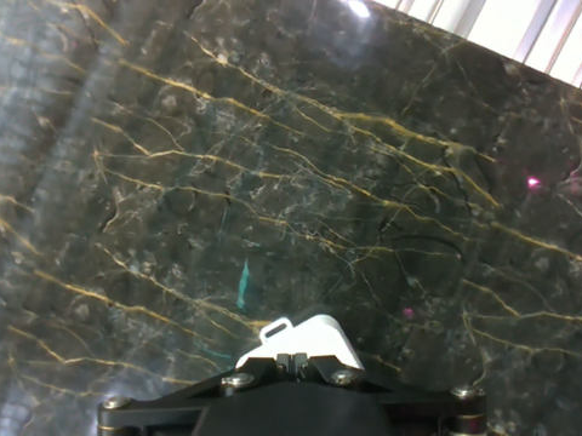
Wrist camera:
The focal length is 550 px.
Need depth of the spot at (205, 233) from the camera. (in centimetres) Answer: around 34.9 cm
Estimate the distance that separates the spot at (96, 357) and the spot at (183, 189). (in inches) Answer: around 4.8 in
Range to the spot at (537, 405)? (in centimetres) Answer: around 34.7 cm
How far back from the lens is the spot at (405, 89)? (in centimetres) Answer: around 33.8 cm
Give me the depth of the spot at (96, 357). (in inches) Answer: around 14.0 in
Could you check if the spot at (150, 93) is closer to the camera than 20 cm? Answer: no
